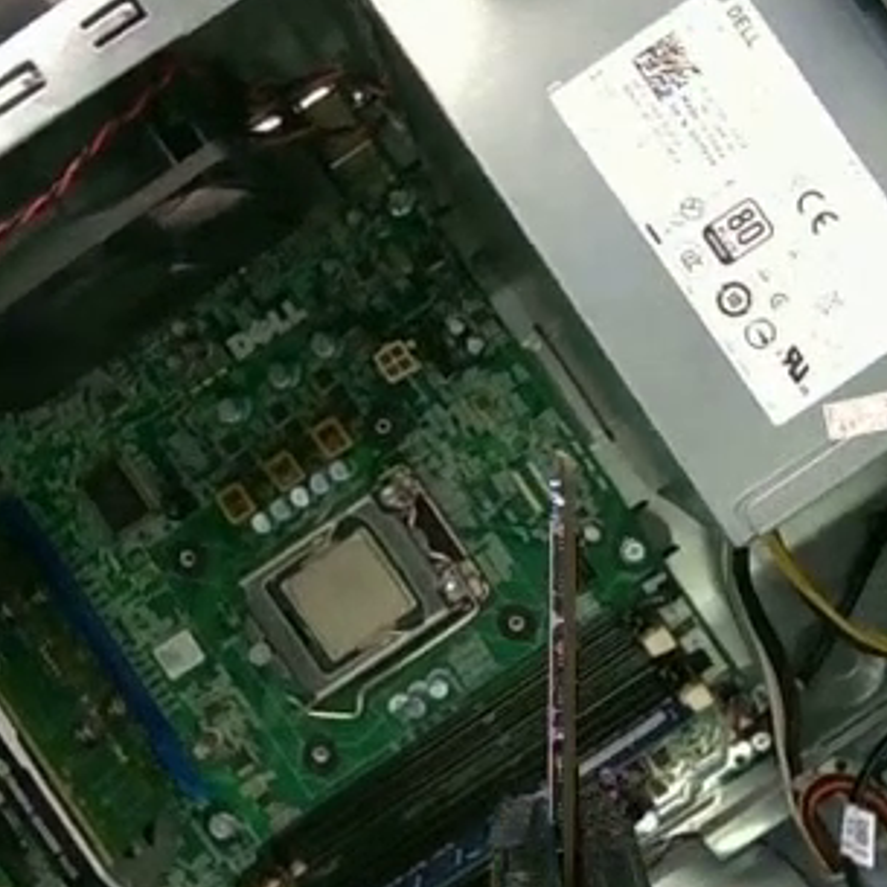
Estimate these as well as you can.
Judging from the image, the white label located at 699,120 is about 0.08 metres long.
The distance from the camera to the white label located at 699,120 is 0.22 metres.
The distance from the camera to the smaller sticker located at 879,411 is 0.22 metres.
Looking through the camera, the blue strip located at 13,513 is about 0.36 metres away.
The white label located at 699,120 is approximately 0.04 metres in width.
